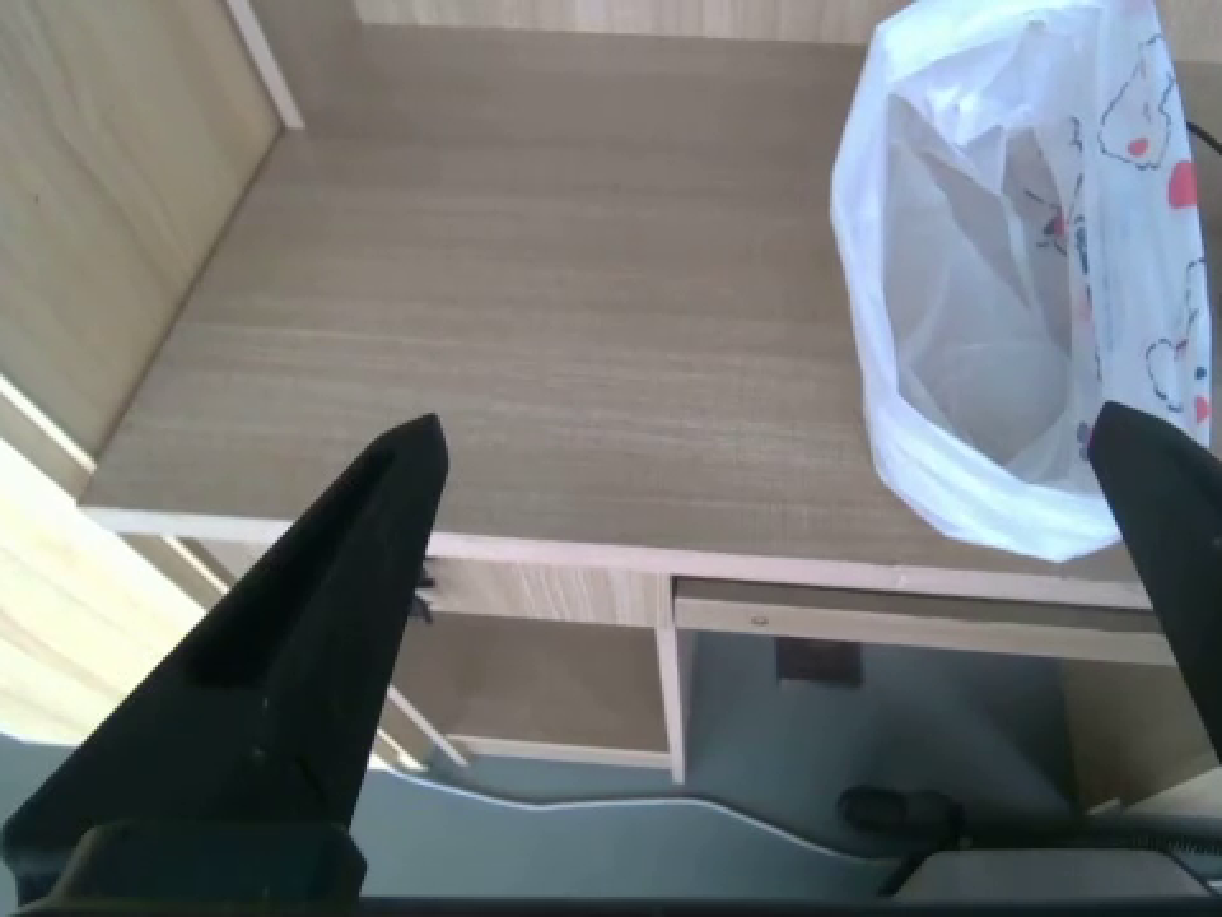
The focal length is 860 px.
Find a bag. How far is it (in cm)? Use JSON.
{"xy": [1011, 207], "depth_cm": 55.8}
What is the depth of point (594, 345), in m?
0.50
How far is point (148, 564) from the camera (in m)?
0.53
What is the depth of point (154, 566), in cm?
53.0
